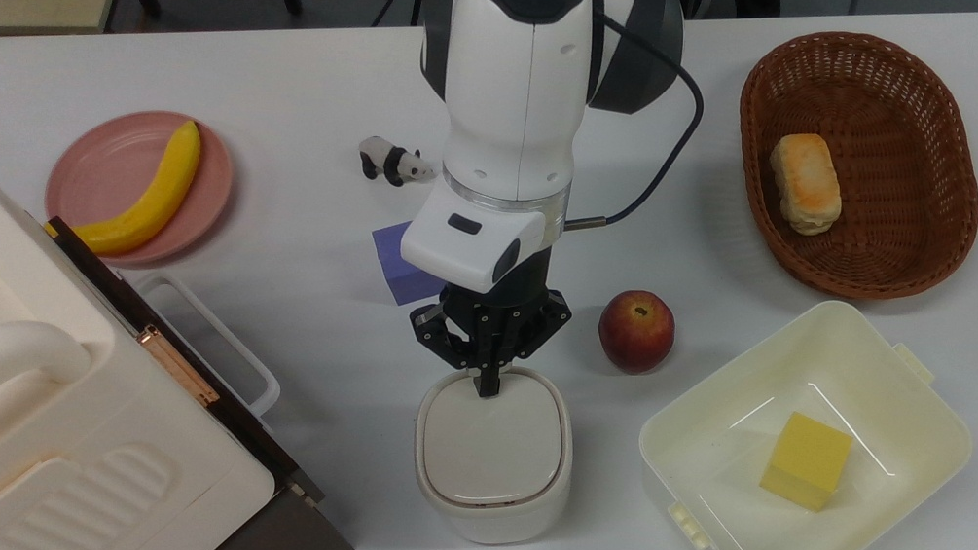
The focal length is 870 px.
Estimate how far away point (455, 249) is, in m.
0.540
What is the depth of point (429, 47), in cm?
55.1
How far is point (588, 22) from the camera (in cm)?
49.8
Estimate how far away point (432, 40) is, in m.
0.547
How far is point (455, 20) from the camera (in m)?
0.496
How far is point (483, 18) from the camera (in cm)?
47.6
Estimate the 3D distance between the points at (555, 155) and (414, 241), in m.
0.104
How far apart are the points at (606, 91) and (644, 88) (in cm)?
2.6
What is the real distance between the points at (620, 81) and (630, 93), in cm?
1.3
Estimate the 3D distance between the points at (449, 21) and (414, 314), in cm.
22.2
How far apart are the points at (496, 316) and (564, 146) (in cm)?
17.0
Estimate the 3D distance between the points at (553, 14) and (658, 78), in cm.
13.6
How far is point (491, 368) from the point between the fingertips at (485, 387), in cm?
3.6
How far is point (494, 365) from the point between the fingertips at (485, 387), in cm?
3.7
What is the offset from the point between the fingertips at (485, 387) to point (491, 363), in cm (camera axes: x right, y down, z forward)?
1.0, -2.1, -2.9
